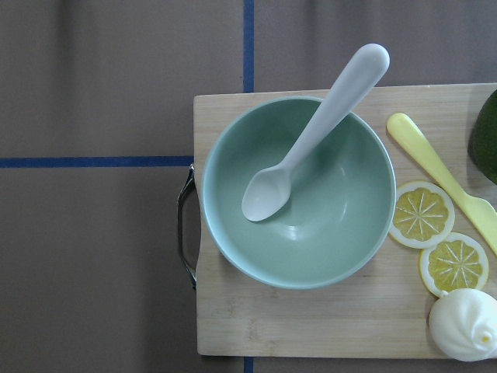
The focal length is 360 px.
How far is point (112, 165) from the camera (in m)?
0.353
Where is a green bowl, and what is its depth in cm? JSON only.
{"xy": [311, 233], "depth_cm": 29.9}
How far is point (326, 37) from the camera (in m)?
0.339
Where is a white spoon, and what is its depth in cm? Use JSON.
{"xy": [318, 128], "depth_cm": 25.3}
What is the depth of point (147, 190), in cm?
35.0
